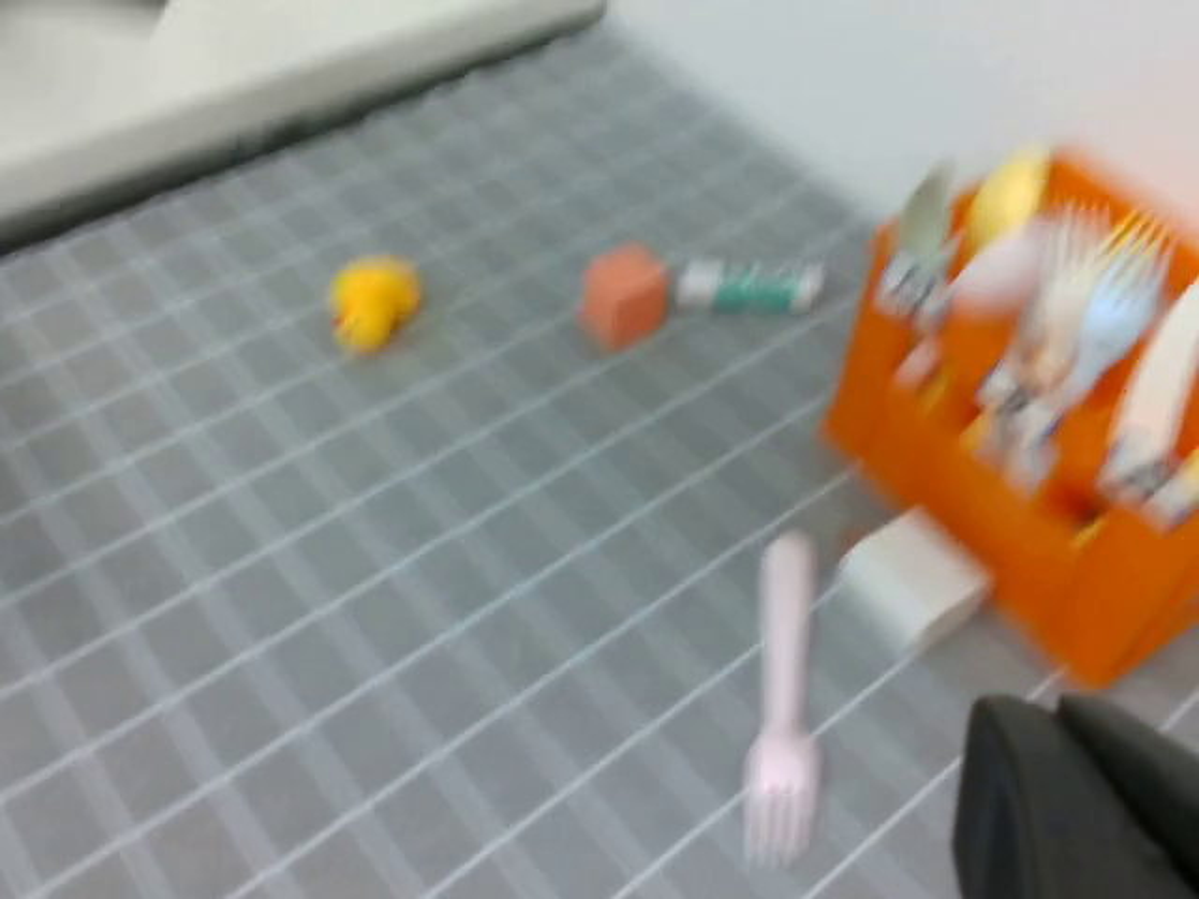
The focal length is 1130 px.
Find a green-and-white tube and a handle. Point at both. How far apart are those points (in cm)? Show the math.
Green-and-white tube: pixel (709, 285), depth ≈ 69.1 cm
Handle: pixel (789, 562), depth ≈ 56.8 cm
Difference across the image ≈ 16.2 cm
Depth difference = 69.1 − 56.8 = 12.3 cm
Straight-line distance = √(difference across the image² + depth difference²) = √(16.2² + 12.3²) = 20.3 cm
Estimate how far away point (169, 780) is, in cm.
48.9
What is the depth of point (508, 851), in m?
0.476
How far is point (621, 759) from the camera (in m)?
0.504
